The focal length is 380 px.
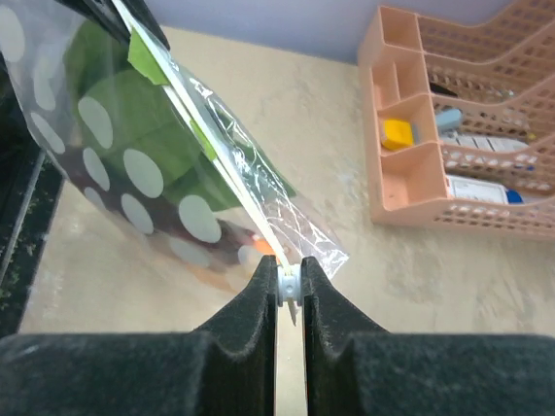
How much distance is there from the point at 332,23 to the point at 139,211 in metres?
0.519

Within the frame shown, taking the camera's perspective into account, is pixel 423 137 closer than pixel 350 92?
Yes

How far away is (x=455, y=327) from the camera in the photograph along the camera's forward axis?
1.565 ft

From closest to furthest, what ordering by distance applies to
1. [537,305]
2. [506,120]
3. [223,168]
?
[223,168] < [537,305] < [506,120]

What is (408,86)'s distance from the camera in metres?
0.565

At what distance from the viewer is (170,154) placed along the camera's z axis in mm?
193

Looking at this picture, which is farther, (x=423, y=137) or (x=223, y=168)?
(x=423, y=137)

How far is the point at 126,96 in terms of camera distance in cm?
18.8

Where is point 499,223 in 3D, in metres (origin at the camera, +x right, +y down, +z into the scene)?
(0.307, 0.021, 0.512)

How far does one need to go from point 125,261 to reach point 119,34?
33.2 cm

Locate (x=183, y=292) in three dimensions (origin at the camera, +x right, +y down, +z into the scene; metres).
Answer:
(-0.106, 0.095, 0.432)

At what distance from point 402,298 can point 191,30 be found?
0.506 m

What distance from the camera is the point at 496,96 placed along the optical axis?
628mm

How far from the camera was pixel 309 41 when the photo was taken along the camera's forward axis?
2.147ft

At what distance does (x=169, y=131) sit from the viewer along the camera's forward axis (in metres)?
0.184

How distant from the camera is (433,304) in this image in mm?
484

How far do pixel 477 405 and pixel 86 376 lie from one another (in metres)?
0.033
